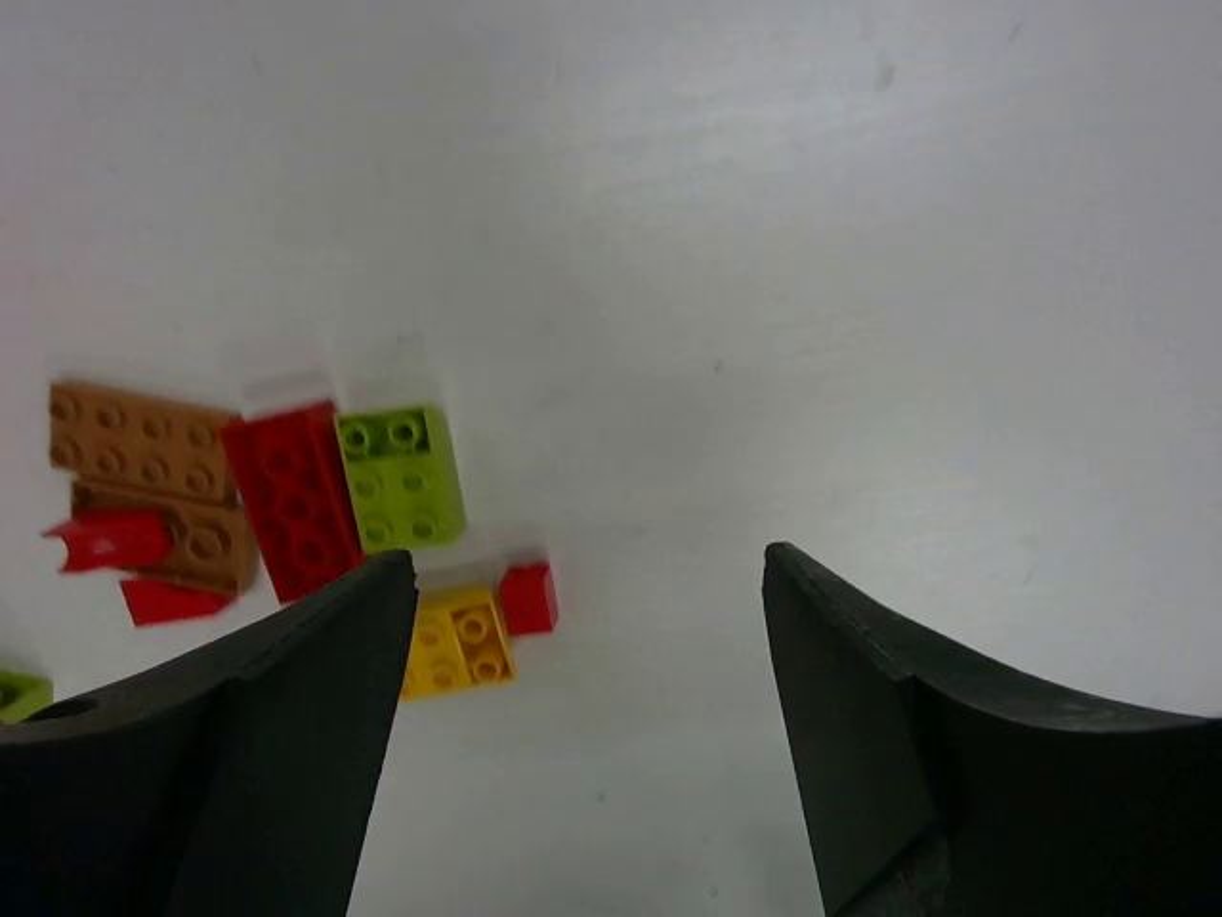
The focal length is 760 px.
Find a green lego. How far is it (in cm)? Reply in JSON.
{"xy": [401, 469], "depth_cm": 24.3}
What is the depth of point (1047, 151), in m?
0.228
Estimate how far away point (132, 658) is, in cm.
28.9
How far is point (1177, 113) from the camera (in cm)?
22.4
